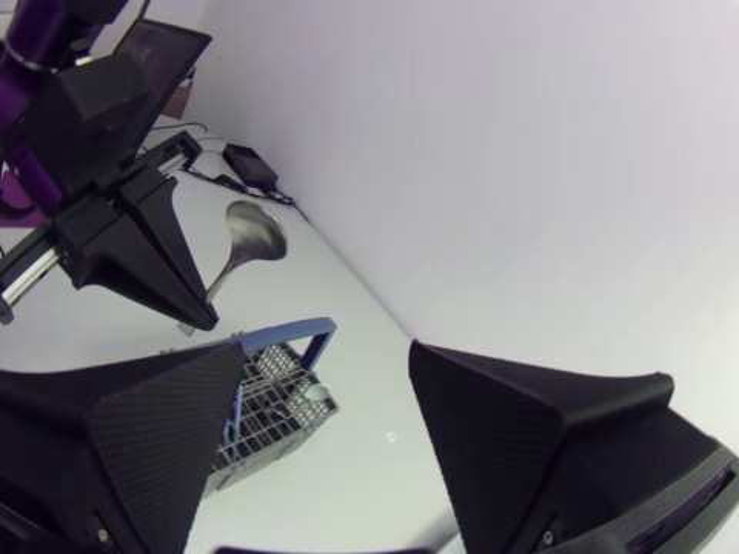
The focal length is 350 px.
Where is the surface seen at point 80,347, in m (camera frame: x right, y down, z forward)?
(-0.401, 0.107, 0.363)

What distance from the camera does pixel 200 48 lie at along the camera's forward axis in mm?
688

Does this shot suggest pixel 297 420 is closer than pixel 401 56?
Yes

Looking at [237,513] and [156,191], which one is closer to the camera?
[156,191]

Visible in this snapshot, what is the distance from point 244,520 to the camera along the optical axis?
329mm

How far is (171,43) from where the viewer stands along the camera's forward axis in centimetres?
72.4

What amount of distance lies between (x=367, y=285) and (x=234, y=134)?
102.2 cm

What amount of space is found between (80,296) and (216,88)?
162.6cm

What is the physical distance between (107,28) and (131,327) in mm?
2395

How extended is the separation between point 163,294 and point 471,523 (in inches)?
6.12

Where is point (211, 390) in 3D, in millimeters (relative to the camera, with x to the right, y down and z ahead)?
(-40, 30, 81)

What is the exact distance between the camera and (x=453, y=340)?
80.7cm

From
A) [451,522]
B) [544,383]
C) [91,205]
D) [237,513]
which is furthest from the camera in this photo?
[451,522]

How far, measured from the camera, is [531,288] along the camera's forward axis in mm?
688

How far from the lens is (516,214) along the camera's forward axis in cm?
70.3

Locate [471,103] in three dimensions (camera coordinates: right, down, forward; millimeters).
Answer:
(255, -408, 742)

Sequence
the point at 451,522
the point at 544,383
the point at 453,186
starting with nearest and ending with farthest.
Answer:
the point at 544,383 → the point at 451,522 → the point at 453,186

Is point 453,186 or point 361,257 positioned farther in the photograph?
point 361,257

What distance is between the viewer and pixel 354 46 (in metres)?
0.956

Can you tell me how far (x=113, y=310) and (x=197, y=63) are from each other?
2119 millimetres

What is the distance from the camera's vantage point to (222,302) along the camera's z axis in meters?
0.611

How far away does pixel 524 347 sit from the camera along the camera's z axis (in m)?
0.698

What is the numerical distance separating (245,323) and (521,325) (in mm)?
562
